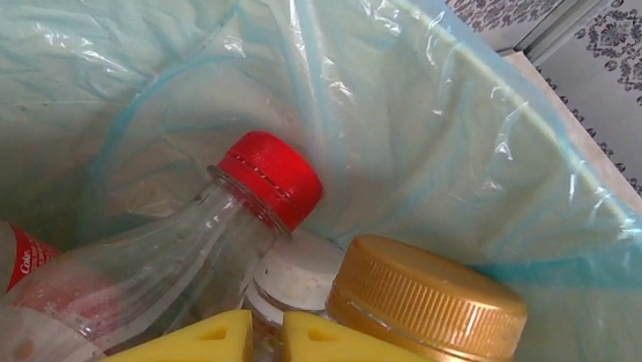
Q: Which direction, left or right, is a sideways-moving arm going if it passes over the gold-capped bottle seen at 428,308 before the white cap seen at 303,273?
a: right
b: left
A: b
Q: Putting the white cap seen at 303,273 and the gold-capped bottle seen at 428,308 in a lunchbox without changing their sideways order in the image, on which side does the gold-capped bottle seen at 428,308 end up: left or right?
a: left
b: right
A: b
Q: To stretch a string straight from the camera to one object, which needs the longer string, the white cap seen at 303,273 or the gold-capped bottle seen at 428,308?
a: the gold-capped bottle
b: the white cap
A: b
Q: Suppose you skip the white cap seen at 303,273 except when it is farther from the camera than the gold-capped bottle seen at 428,308. Do you skip the white cap seen at 303,273?
a: no
b: yes
A: a
